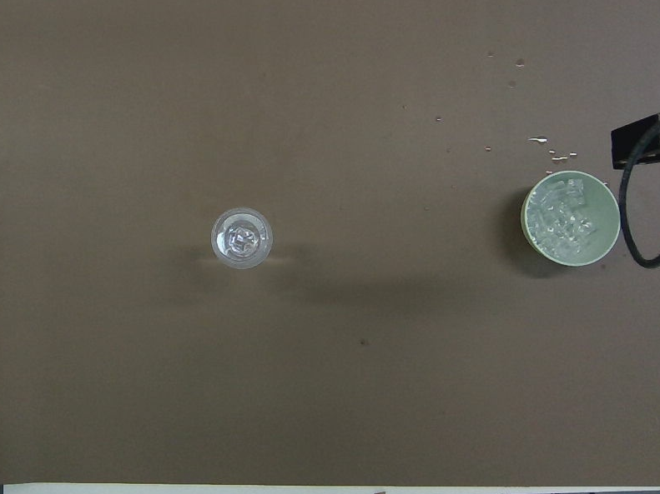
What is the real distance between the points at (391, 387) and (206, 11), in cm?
63.4
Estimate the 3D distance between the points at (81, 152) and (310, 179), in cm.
35.3
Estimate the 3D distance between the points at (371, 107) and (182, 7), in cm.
33.5
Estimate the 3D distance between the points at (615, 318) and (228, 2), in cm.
75.4
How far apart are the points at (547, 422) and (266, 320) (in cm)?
42.9
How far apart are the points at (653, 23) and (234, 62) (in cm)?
65.4
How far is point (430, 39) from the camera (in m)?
0.885
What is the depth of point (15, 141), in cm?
86.3
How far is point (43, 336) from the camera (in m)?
0.837
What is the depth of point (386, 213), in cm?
85.1
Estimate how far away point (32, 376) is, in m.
0.825
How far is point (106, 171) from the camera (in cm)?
86.2
